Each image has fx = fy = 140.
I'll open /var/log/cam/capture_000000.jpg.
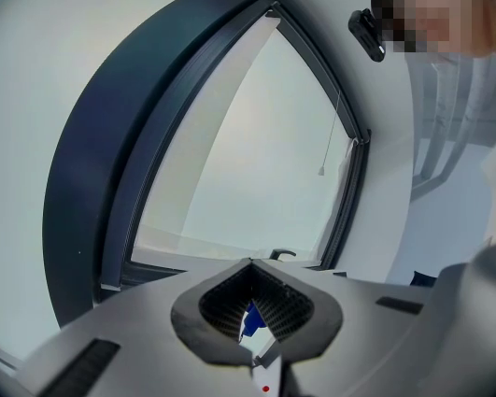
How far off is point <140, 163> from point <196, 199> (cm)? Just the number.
14.5

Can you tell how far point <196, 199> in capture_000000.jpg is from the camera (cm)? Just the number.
28.5

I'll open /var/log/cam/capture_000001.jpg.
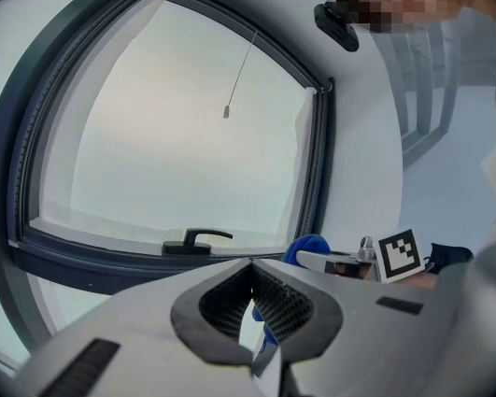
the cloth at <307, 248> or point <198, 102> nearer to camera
cloth at <307, 248>

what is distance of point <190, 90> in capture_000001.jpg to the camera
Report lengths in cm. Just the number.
29.0

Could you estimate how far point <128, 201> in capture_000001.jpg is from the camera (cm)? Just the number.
26.1

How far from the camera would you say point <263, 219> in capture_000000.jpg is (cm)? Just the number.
40.7

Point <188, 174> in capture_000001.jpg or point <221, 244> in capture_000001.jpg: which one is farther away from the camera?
point <221, 244> in capture_000001.jpg

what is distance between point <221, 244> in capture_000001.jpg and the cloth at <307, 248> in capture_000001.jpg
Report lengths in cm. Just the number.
25.4

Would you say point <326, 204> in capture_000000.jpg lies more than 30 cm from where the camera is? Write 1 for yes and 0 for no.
1

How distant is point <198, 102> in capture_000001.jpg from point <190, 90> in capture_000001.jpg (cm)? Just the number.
4.1

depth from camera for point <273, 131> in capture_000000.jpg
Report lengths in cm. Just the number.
35.7

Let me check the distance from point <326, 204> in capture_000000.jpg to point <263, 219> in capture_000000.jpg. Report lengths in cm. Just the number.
40.0

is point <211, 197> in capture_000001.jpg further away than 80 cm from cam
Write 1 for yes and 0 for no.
0

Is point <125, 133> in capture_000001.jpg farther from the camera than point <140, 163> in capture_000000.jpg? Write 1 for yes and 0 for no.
1

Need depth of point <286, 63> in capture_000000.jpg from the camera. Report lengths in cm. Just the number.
32.6

